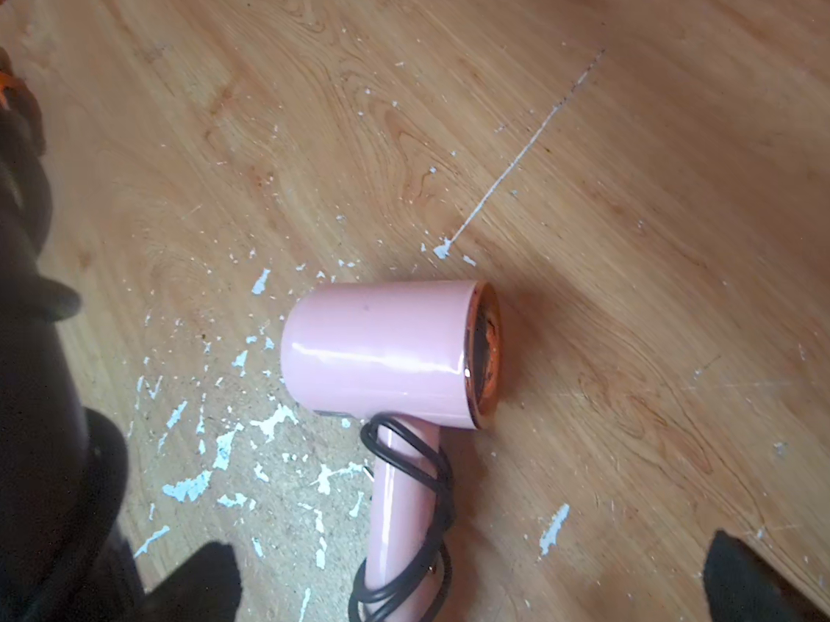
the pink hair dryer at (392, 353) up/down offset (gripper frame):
down 2.1 inches
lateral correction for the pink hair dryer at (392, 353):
left
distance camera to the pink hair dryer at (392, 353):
9.8 inches
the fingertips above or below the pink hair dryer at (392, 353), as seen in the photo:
below
